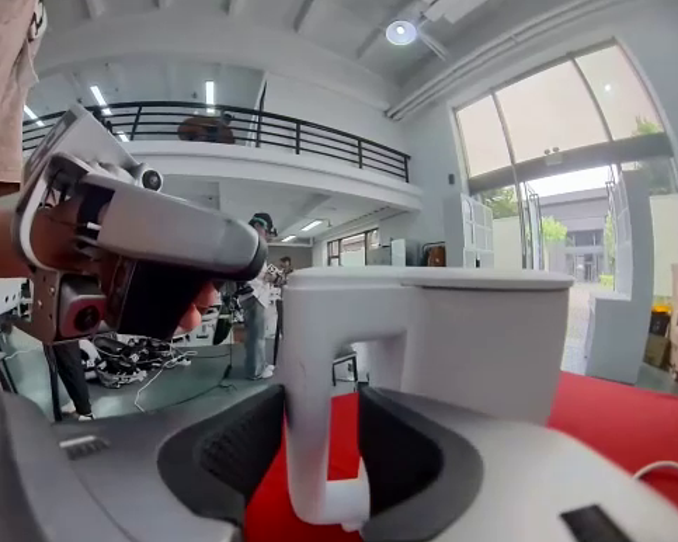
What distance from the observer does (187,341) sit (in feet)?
6.526

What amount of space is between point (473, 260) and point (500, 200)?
5.026 feet

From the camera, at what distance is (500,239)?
2800 mm

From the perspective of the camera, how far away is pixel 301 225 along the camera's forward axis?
15.863 feet

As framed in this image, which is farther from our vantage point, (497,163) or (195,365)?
(497,163)

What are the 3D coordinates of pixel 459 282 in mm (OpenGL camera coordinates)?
(52, -5, -85)

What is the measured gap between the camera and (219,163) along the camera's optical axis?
2178 mm

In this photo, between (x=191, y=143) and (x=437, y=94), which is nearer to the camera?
(x=191, y=143)

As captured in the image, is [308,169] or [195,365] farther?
[308,169]

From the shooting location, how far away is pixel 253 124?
103.46 inches

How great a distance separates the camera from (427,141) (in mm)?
3362

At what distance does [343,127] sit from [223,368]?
3795mm

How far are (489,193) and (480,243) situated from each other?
133.5 cm

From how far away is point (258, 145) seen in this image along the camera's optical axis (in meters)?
2.707

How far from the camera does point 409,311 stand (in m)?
0.087

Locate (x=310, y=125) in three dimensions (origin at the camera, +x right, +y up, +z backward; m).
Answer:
(-0.397, 2.185, -2.815)

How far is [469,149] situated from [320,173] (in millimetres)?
2603

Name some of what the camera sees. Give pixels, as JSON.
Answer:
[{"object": "handle", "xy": [323, 443]}]
